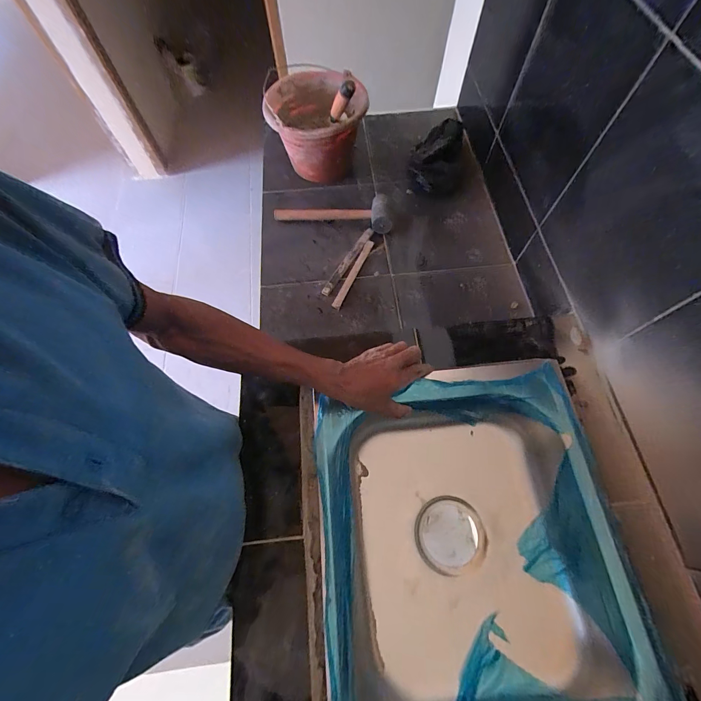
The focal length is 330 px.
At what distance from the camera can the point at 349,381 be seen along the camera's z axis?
1.497ft

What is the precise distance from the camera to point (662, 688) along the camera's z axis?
376 mm

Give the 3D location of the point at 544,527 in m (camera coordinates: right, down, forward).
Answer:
(0.314, 0.287, 0.528)

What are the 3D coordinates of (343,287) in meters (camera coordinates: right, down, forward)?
(-0.015, -0.142, 0.734)

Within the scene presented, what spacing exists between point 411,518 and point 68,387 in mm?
529

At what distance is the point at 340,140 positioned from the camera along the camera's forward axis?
2.641 ft

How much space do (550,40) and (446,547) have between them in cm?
102.8

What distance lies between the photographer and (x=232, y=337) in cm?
42.3

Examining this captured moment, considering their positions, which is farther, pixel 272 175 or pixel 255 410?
pixel 272 175

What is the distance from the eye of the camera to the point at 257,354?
1.406ft

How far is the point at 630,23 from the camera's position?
68.4 cm

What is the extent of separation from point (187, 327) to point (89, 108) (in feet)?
8.278

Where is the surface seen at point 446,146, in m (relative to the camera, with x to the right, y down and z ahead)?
(0.255, -0.540, 0.864)

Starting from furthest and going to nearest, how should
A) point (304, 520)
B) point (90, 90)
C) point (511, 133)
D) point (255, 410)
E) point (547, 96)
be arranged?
point (90, 90), point (511, 133), point (547, 96), point (255, 410), point (304, 520)

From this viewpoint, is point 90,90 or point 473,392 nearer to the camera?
point 473,392

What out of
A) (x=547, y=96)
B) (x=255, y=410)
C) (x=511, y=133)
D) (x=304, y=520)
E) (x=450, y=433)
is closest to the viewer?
(x=304, y=520)

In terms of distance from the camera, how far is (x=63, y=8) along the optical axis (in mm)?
1539

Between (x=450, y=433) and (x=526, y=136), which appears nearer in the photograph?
(x=450, y=433)

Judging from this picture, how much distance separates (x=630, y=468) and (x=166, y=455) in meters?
0.615

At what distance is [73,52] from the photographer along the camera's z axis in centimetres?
168.4

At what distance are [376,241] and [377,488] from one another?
1.832ft

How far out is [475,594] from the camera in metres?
0.506

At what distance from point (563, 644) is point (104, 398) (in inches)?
25.33
